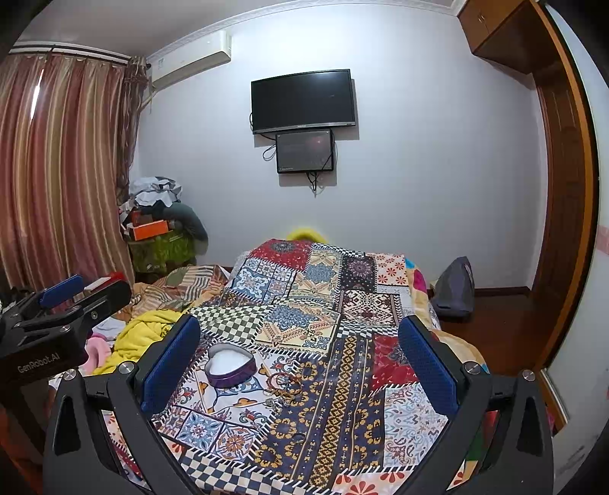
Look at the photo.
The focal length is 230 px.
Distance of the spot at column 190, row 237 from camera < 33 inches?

no

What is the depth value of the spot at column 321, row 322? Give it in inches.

Somewhere near 22 inches.

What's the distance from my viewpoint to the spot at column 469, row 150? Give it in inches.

Estimated at 49 inches.

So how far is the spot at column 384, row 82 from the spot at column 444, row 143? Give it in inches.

approx 24 inches

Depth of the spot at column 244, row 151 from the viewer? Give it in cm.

Depth: 165 centimetres.

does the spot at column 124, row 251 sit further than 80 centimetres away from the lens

yes

